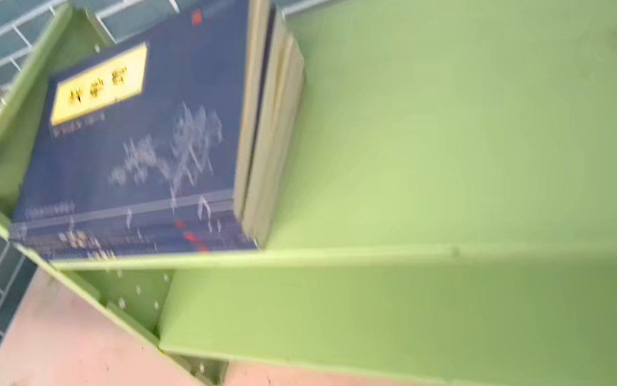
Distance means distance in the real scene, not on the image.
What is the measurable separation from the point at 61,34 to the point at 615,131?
0.363 metres

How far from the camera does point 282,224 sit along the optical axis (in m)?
0.263

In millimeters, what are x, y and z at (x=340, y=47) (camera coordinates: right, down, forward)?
(16, -86, 339)

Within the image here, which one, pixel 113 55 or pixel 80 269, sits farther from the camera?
pixel 80 269

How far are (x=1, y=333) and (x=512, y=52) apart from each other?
873 millimetres

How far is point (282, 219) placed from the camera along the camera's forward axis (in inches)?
10.49

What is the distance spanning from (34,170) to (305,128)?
196 millimetres

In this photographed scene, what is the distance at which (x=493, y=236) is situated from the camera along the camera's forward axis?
0.722ft

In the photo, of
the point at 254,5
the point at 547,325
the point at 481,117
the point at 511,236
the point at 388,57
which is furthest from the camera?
the point at 547,325

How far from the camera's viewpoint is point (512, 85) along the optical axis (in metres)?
0.266

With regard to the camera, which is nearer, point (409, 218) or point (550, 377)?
point (409, 218)

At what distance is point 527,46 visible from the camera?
0.278m

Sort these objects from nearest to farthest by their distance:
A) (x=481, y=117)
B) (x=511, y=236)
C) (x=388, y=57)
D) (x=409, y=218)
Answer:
(x=511, y=236), (x=409, y=218), (x=481, y=117), (x=388, y=57)

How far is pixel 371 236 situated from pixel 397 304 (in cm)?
16.3

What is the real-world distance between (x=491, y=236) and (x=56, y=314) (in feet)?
2.291

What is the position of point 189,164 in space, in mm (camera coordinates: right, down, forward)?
(-64, -14, 253)

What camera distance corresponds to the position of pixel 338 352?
0.375 metres

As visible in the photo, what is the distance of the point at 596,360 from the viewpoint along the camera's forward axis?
12.84 inches

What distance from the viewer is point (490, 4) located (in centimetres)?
30.7

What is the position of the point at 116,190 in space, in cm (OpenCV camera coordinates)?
(-11.6, -0.2, 27.3)

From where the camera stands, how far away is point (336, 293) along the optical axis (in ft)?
1.338

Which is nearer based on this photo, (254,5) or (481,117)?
(481,117)

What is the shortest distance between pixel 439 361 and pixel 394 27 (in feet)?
0.677
